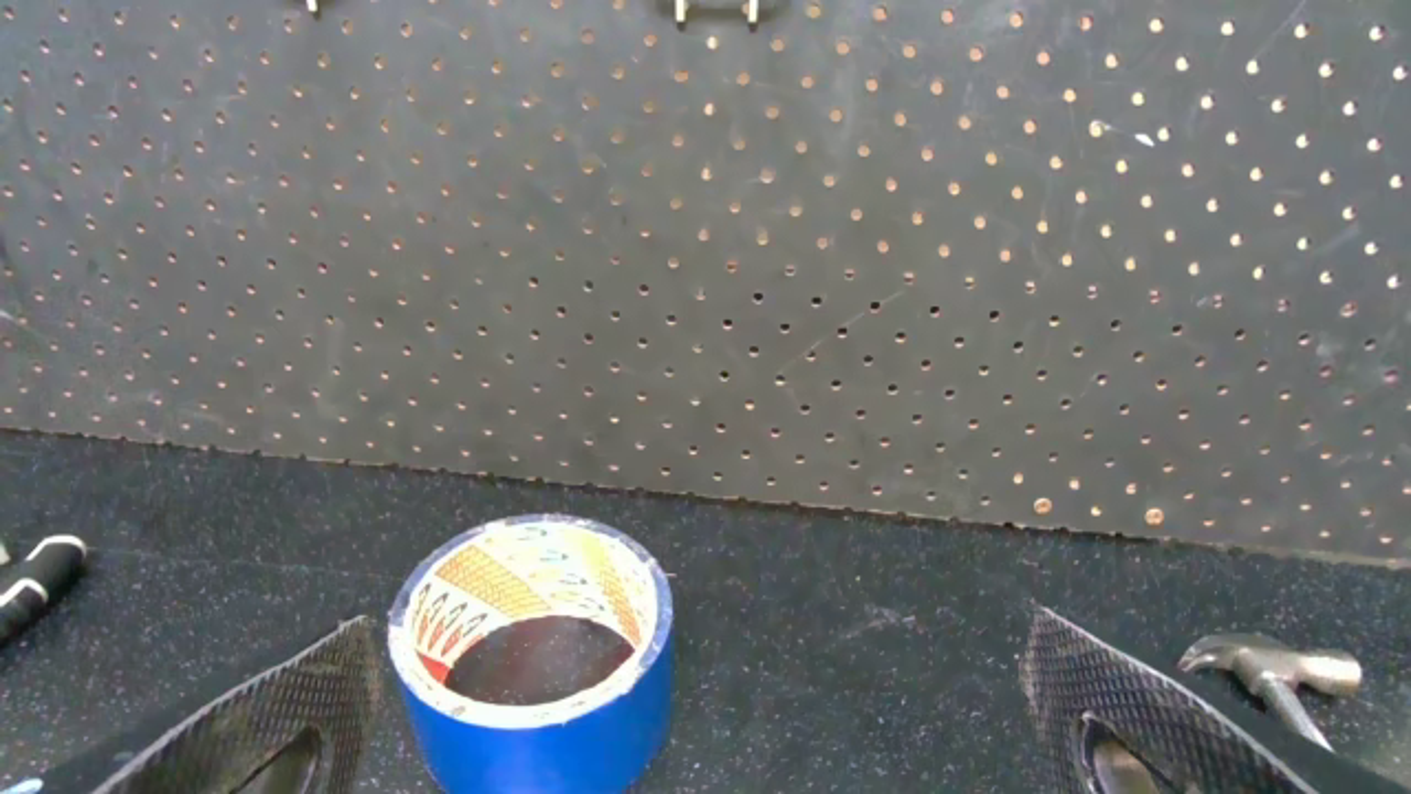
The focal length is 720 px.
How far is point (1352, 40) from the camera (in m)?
0.26
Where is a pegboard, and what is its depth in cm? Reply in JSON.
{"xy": [909, 256], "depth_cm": 30.3}
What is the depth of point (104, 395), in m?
0.38
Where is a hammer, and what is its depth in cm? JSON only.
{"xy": [1271, 669], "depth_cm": 26.1}
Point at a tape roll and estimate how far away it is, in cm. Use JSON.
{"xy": [532, 570], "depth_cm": 27.9}
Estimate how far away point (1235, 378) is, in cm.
30.4
